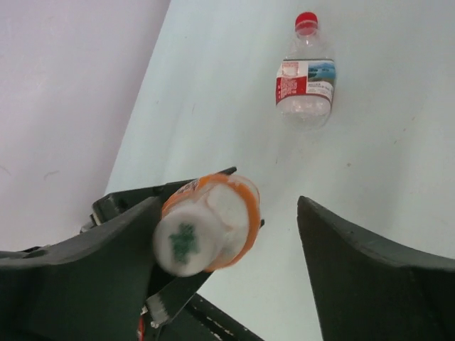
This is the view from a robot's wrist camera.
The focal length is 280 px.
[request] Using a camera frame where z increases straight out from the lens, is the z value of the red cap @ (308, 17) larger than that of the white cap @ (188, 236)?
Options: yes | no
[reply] yes
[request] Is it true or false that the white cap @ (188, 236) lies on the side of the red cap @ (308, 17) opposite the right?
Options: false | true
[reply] true
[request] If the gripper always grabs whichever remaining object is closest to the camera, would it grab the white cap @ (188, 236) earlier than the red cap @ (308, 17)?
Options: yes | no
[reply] yes
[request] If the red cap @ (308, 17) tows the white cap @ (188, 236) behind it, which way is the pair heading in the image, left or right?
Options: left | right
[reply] right
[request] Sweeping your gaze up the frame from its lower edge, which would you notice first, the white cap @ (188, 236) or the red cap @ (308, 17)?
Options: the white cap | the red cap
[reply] the white cap
